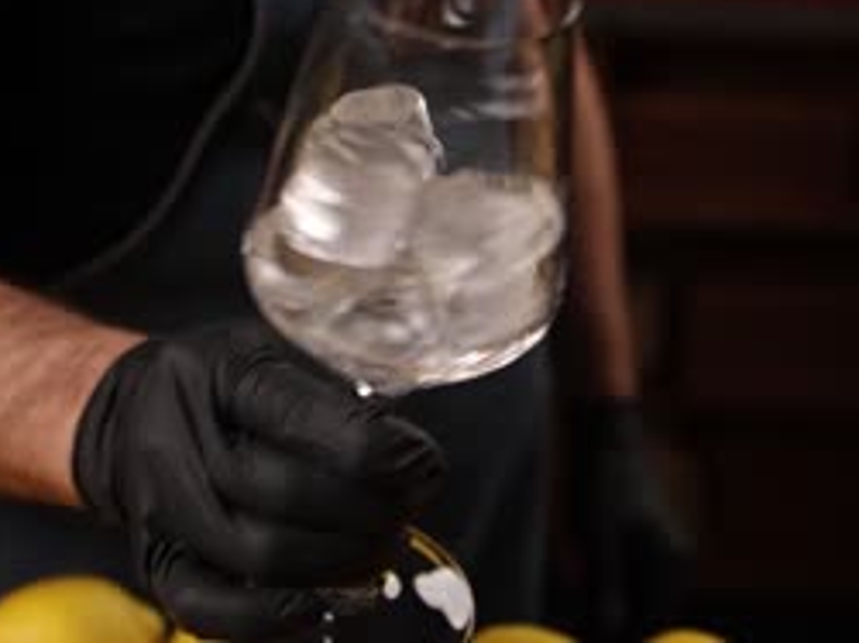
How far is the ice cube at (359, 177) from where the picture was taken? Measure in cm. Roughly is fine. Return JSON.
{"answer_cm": 89}
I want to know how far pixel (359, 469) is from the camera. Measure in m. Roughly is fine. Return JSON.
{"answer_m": 0.91}
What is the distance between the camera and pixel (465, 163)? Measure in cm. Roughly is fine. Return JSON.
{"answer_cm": 90}
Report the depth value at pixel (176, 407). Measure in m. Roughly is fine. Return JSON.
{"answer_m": 0.96}
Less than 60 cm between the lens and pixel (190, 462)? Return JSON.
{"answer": false}
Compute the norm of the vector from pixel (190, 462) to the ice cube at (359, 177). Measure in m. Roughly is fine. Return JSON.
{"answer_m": 0.12}
